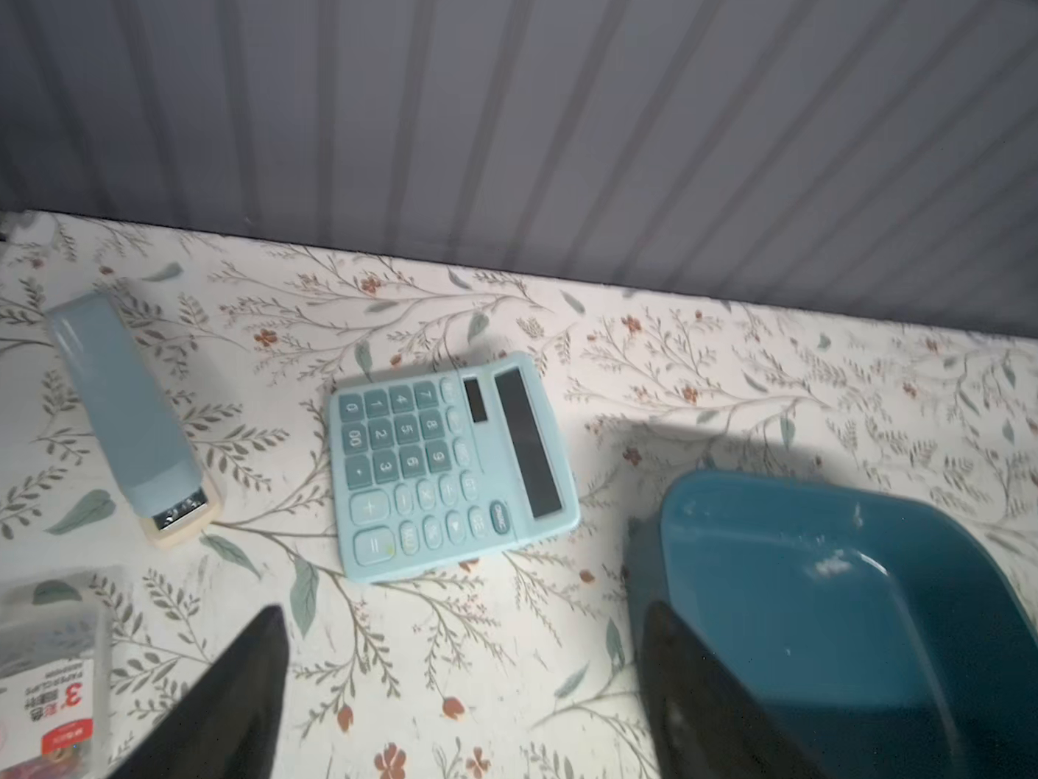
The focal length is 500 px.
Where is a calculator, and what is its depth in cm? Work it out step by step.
Pixel: (453, 474)
Endpoints: (334, 490), (563, 444)
Size in the image = √((563 − 334)² + (490 − 444)²) = 234 px
Real size ≈ 14.6 cm
Depth = focal length × real size ÷ size in the image = 500 × 14.6 ÷ 234 = 31.2 cm
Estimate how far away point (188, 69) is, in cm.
31.7
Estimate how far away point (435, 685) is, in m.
0.272
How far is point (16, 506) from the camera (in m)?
0.273
